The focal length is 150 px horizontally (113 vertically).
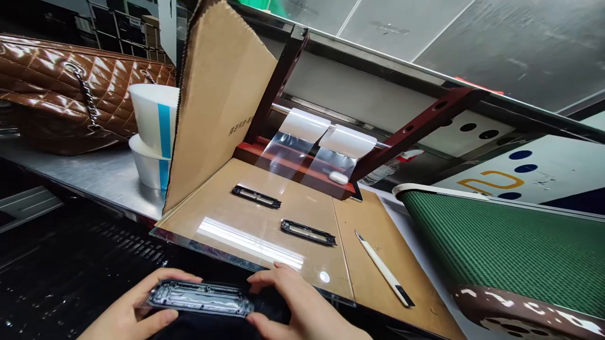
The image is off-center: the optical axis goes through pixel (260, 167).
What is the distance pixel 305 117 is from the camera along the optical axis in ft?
1.232

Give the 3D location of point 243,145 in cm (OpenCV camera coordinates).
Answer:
(-5.3, -9.1, 46.2)

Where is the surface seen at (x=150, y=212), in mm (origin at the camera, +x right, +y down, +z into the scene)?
(-194, 105, 259)

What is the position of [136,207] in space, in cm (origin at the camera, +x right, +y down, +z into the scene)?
(-22.1, 9.3, 26.1)

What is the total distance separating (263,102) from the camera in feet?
1.262

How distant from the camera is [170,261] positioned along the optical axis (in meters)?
0.505

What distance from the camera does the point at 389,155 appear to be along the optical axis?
390 mm

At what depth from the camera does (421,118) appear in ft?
1.110

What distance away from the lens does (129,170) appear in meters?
0.324

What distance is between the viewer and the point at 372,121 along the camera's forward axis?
0.500m

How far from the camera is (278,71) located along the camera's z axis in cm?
32.9

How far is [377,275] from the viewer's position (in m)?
0.284
